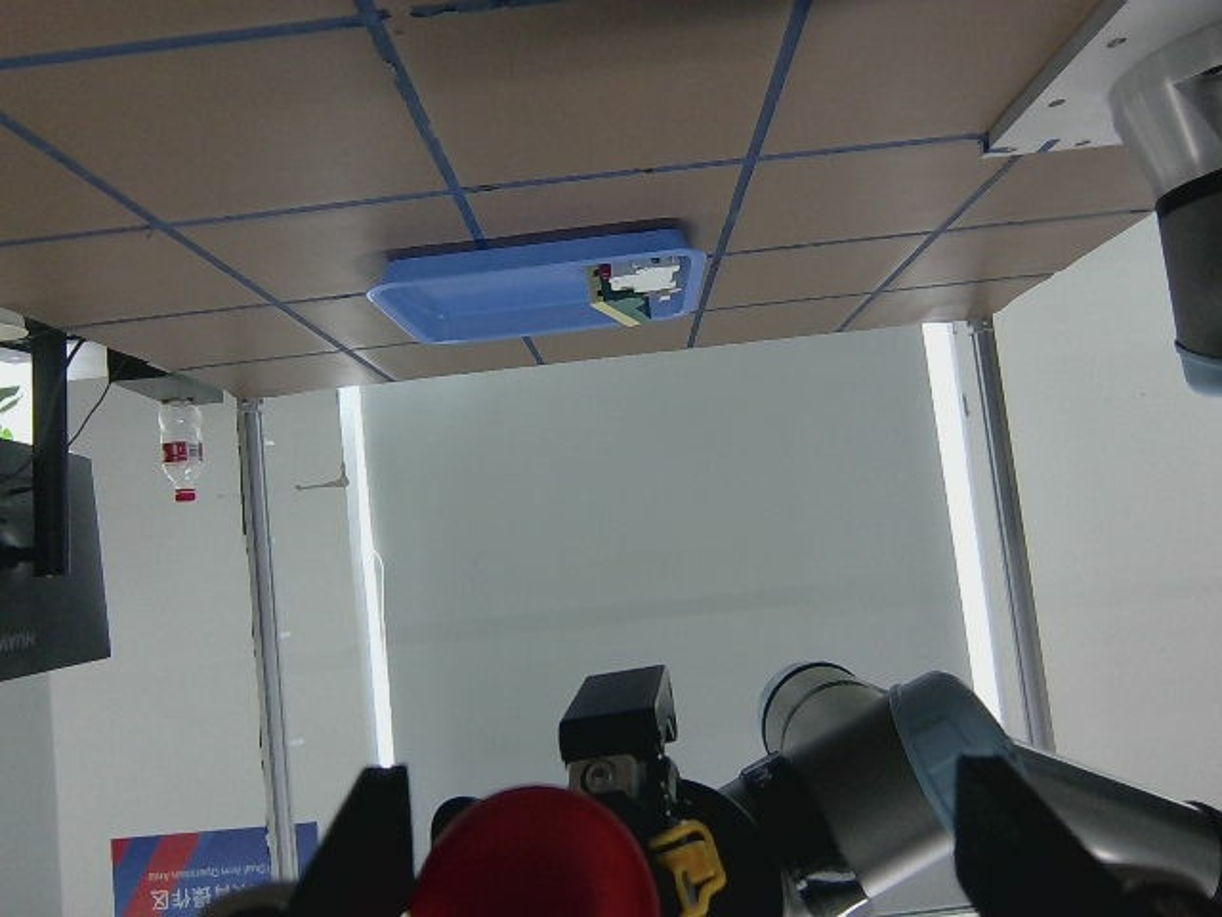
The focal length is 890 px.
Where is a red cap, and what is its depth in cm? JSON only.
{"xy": [531, 851], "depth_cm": 16.8}
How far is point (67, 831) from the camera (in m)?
2.544
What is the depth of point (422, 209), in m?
0.737
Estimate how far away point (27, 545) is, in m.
1.170
